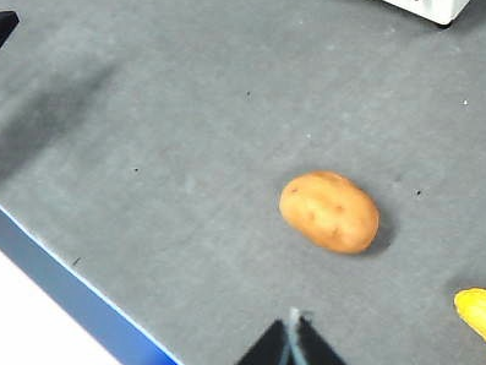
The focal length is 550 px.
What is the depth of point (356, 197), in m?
0.462
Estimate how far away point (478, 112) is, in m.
0.549
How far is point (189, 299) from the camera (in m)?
0.491
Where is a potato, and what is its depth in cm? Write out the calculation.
Pixel: (322, 203)
Endpoints: (291, 180), (371, 241)
Size in the image = √((371 − 291)² + (241 − 180)²) = 101 px
Physical size ≈ 8.7 cm
Depth = focal length × physical size ÷ size in the image = 550 × 8.7 ÷ 101 = 47.4 cm
